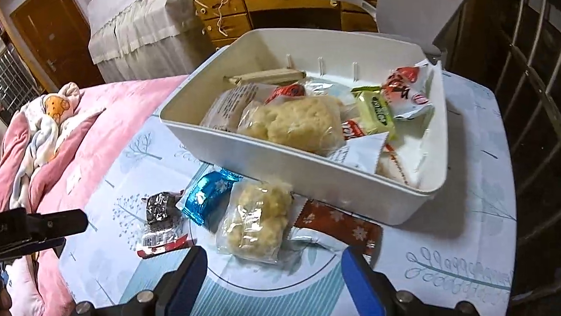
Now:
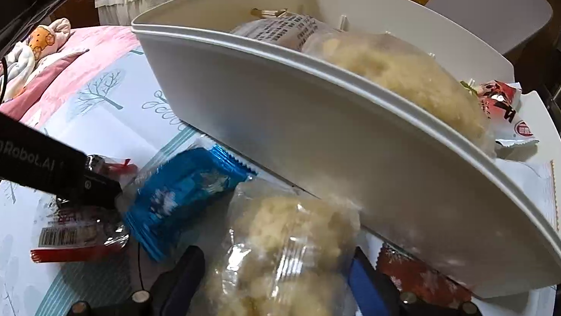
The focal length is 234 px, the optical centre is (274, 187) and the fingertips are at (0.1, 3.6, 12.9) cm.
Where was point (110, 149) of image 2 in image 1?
[162, 184]
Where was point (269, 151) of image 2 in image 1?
[245, 168]
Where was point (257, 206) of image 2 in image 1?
[241, 192]
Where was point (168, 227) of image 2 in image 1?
[204, 211]
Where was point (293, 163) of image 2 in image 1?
[255, 171]
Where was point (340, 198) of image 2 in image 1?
[280, 182]
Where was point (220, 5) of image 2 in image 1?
[203, 83]
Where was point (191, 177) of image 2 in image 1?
[210, 186]
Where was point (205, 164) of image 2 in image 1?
[217, 178]
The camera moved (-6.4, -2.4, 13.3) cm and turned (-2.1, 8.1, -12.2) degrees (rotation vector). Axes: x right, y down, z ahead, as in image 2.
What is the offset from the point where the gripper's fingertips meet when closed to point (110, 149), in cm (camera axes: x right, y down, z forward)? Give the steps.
Match in image 1: (162, 184)
Lens distortion: too large to triangulate
Depth ≈ 16.4 cm
Right of the camera ≈ -14.2 cm
Down from the camera ≈ -3.3 cm
From the fingertips = (right, down, depth) − fingertips = (-14.2, -3.3, 16.4) − (0.1, 3.6, 12.9) = (-14.3, -6.9, 3.5) cm
Is that point where the fingertips would close? no
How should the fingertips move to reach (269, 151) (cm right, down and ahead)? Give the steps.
Match in image 1: (245, 168)
Lens distortion: small
Corrected for the turn = (245, 168) rotated by (2.1, -8.1, 12.2) degrees = (216, 149)
Parallax in x = 216 − 269 = -53 px
Pixels from centre = 216 − 274 = -58 px
Depth = (focal length × move right − pixels from centre × move ahead) / parallax = (234 × (-6.4) − (-58) × 13.3) / (-53) = (-1497.6 − (-771.4)) / (-53) = -726.2 / (-53) = 13.7 cm
Right of the camera = (x − centre x) × depth / focal length = (269 − 274) × 13.7 / 234 = -0.3 cm
Down from the camera = (y − centre y) × depth / focal length = (151 − 187) × 13.7 / 234 = -2.1 cm
From the fingertips = (right, down, depth) − fingertips = (-0.3, -2.1, 13.7) − (0.1, 3.6, 12.9) = (-0.4, -5.7, 0.8) cm
Is that point where the fingertips would close? no
